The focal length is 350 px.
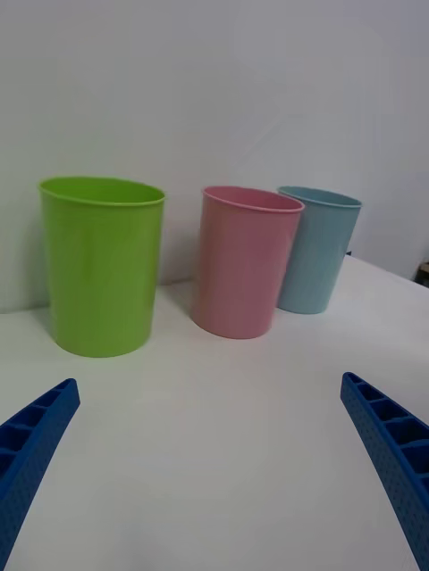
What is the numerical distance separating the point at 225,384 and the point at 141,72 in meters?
0.475

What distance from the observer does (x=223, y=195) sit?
0.615 metres

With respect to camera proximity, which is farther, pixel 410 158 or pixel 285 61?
pixel 410 158

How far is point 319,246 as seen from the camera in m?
0.637

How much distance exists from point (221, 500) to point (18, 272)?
0.445 m

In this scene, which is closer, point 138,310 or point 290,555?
point 290,555

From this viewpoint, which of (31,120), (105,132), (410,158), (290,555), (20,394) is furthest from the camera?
(410,158)

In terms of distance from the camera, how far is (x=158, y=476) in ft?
1.110

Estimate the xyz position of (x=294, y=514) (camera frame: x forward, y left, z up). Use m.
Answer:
(0.315, -0.074, -0.206)

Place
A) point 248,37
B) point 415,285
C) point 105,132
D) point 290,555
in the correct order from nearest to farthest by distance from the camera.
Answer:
1. point 290,555
2. point 105,132
3. point 248,37
4. point 415,285

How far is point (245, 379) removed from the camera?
49.4 centimetres

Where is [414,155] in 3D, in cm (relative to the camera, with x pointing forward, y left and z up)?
(108.6, -62.7, 41.2)

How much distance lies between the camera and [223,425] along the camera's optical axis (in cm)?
41.0

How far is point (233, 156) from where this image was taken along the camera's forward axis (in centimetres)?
69.1

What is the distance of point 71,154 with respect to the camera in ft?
1.706

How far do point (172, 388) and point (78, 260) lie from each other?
0.203 metres

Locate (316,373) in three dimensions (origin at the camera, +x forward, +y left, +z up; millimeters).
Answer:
(526, -155, -129)

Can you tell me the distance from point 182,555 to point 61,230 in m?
0.354

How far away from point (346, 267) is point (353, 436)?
0.665 meters

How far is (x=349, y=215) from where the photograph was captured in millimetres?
621

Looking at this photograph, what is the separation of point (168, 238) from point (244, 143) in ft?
0.794

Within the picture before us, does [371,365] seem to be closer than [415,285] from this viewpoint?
Yes

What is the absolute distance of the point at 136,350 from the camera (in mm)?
524
